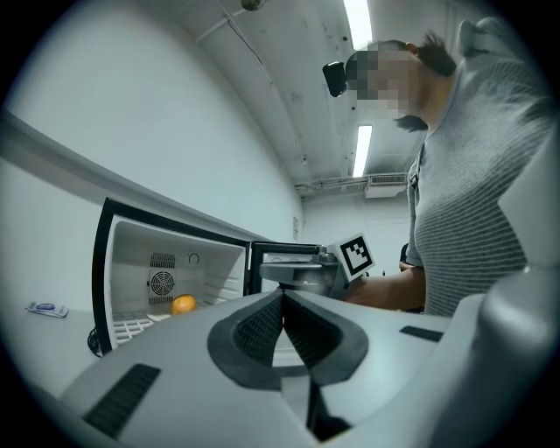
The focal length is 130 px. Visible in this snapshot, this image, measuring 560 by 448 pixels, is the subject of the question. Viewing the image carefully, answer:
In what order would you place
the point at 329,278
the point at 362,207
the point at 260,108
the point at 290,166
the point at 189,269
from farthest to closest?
1. the point at 362,207
2. the point at 290,166
3. the point at 260,108
4. the point at 189,269
5. the point at 329,278

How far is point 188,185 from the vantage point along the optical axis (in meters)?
0.833

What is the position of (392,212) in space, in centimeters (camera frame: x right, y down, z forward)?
(309.2, -36.6, 300.0)

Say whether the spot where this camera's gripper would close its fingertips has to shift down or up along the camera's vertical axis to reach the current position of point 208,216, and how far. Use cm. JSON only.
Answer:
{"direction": "up", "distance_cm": 12.7}

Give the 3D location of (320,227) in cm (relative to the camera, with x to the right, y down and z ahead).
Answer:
(114.2, 4.8, 364.6)

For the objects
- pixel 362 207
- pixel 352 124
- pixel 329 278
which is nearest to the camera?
pixel 329 278

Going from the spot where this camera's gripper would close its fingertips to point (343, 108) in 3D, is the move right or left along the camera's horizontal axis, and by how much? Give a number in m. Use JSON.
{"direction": "right", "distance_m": 0.988}

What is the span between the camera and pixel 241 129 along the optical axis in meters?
1.396

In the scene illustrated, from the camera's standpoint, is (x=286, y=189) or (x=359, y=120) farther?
(x=286, y=189)

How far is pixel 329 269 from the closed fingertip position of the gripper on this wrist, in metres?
0.108

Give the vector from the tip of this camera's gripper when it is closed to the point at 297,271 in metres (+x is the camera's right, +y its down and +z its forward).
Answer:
(0.019, 0.017, 0.083)

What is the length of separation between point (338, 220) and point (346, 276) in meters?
3.663

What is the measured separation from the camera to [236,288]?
42.8cm

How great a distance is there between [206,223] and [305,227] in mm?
3056

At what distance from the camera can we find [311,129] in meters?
2.011

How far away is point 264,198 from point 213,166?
0.919 m

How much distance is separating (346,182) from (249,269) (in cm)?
349.2

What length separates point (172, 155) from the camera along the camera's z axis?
701mm

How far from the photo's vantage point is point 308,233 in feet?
12.240

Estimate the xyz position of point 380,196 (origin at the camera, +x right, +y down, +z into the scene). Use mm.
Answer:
(2694, -784, 3034)

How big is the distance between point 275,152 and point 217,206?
1815mm

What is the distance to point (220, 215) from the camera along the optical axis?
111.0 centimetres

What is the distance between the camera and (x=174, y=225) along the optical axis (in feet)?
0.787

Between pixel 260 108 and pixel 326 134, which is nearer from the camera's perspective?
pixel 260 108

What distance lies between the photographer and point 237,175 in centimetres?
133.8

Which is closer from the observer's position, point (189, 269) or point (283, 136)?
point (189, 269)

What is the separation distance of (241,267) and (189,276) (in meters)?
0.225
